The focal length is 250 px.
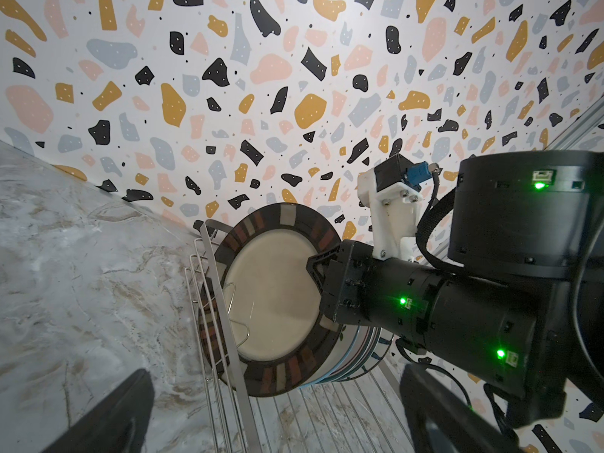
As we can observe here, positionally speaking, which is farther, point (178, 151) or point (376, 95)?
point (376, 95)

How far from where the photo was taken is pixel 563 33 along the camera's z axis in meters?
0.63

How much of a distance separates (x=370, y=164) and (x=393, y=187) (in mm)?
428

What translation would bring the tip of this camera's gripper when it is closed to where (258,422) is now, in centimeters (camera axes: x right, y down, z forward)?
(-4.8, 18.8, 23.0)

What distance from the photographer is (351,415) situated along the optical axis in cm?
45.9

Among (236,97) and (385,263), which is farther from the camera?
(236,97)

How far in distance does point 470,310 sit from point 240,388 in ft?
0.61

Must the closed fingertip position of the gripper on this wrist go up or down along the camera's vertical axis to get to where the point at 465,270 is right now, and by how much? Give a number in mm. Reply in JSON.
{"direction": "up", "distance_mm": 30}

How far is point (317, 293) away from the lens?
289 mm

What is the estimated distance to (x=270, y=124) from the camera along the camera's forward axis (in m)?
0.51

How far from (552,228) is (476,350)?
7.0cm

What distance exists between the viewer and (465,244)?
15.4 centimetres

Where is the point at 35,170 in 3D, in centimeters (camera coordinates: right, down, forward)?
(-40.9, -8.1, 35.2)

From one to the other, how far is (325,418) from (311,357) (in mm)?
233

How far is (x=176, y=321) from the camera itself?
34.0cm

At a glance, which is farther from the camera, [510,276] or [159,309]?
[159,309]

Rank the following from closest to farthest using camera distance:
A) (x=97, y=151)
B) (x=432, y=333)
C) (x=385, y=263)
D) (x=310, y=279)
(x=432, y=333), (x=385, y=263), (x=310, y=279), (x=97, y=151)

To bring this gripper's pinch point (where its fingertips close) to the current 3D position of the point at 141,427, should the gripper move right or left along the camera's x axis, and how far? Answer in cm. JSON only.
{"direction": "left", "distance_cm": 4.3}

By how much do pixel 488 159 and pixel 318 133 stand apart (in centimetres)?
43.7

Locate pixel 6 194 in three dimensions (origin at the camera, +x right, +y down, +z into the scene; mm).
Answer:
(-383, -39, 292)

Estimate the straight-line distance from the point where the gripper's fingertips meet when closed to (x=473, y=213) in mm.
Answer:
134

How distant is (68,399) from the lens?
0.20 m

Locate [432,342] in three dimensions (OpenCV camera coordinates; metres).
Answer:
(0.084, 0.071, 0.172)

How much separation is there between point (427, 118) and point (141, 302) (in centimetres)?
66.6

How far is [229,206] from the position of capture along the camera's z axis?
1.849ft

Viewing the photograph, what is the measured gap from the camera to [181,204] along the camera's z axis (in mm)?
521

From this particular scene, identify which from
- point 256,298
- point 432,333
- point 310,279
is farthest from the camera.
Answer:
point 256,298
